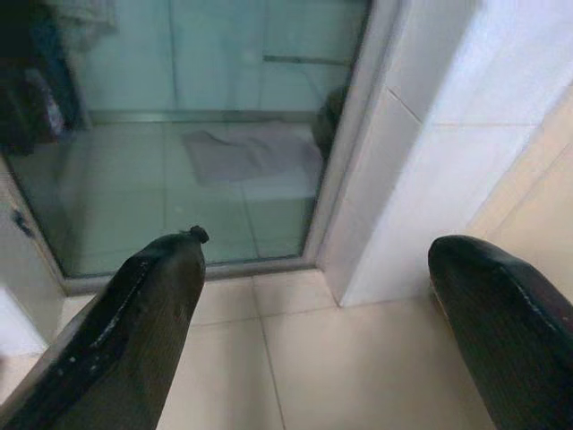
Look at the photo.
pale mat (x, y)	(252, 156)
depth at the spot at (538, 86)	53.7 centimeters
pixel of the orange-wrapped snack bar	orange-wrapped snack bar not found
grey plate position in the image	not in this picture
